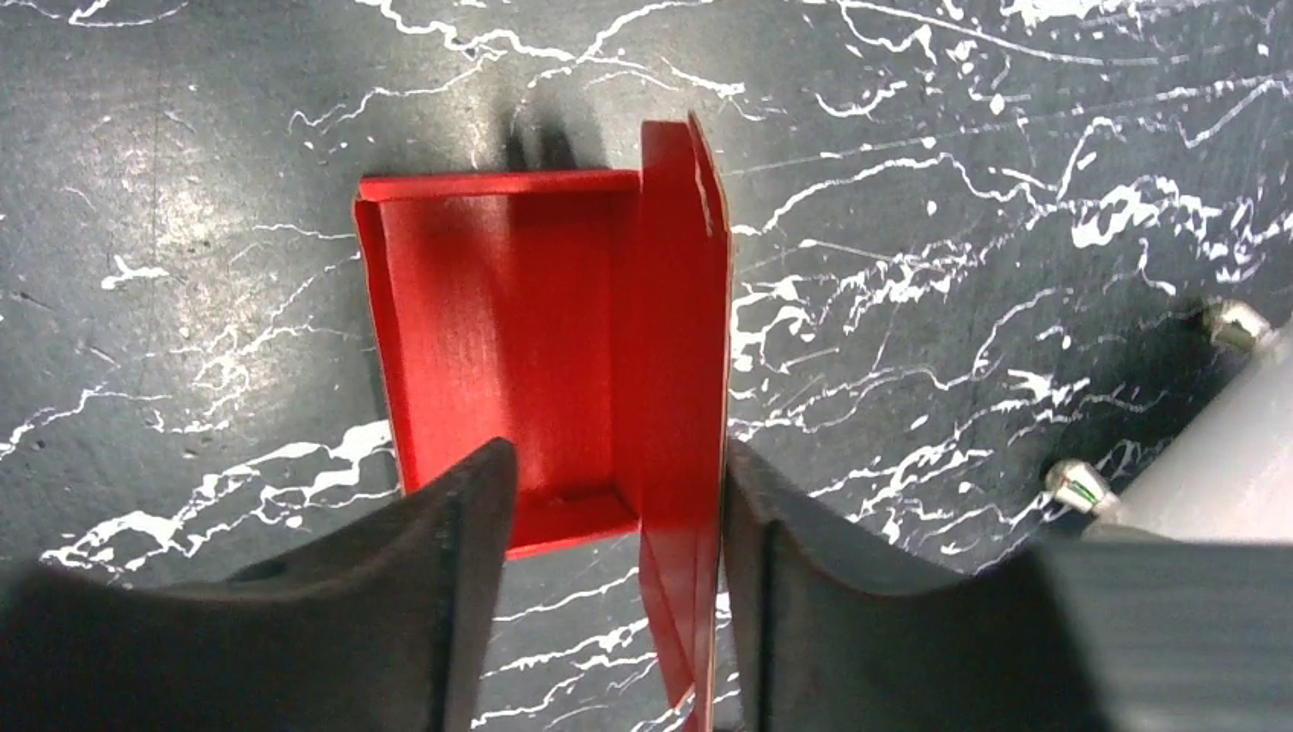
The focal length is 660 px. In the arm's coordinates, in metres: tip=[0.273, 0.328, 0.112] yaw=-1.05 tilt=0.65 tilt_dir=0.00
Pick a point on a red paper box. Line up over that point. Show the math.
Red paper box: pixel (549, 275)
Going straight down, the gripper lands at: (527, 345)
Error right in the image ~ 0.009 m
Error up in the image ~ 0.024 m
Image right, in the arm's axes = (cos(yaw), sin(yaw)) = (cos(-1.05), sin(-1.05)) = (0.498, -0.867)
Image up, in the arm's axes = (-sin(yaw), cos(yaw)) = (0.867, 0.498)
Move = error right * image right + error up * image up = 0.009 * (0.498, -0.867) + 0.024 * (0.867, 0.498) = (0.025, 0.004) m
New position = tip + move = (0.273, 0.328) + (0.025, 0.004) = (0.298, 0.332) m
Length of the move = sqrt(0.025**2 + 0.004**2) = 0.025 m
Lined up before the move (within 0.02 m)? 0.025 >= 0.02, so no
